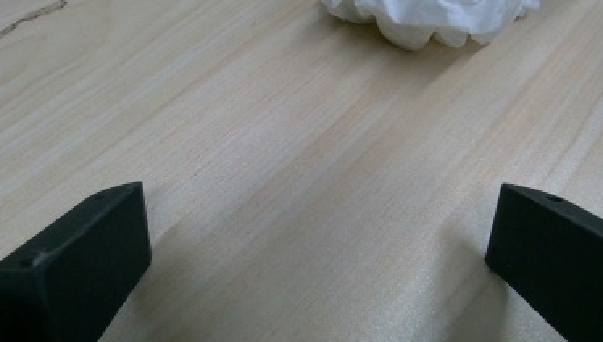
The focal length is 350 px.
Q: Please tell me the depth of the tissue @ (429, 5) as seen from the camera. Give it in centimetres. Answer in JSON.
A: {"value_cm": 9.9}
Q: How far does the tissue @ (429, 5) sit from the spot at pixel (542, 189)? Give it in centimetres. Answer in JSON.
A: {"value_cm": 6.6}
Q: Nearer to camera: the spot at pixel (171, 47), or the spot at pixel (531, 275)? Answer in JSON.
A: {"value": "spot at pixel (531, 275)"}
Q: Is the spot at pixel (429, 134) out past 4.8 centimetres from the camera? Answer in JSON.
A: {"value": true}
